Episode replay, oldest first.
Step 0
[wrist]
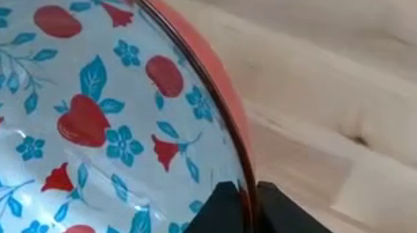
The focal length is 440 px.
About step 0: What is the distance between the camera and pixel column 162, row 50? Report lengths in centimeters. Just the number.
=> 12.9
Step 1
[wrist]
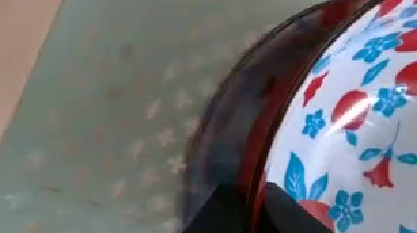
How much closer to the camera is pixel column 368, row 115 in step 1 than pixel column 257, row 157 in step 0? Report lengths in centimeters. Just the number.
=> 14.1
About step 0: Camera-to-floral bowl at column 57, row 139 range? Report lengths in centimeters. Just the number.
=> 16.0
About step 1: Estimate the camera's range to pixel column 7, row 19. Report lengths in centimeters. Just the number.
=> 27.6
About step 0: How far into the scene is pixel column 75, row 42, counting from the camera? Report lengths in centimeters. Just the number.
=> 14.2
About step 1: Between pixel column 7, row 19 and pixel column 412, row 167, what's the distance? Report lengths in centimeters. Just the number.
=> 24.4
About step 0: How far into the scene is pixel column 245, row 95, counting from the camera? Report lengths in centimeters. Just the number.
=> 28.8
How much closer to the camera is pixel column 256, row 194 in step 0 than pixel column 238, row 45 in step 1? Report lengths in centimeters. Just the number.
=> 8.4
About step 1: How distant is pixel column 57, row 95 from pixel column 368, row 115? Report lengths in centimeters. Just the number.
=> 10.9
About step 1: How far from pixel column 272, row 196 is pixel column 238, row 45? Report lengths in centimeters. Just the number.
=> 9.8
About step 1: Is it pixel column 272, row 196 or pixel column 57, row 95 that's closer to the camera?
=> pixel column 272, row 196
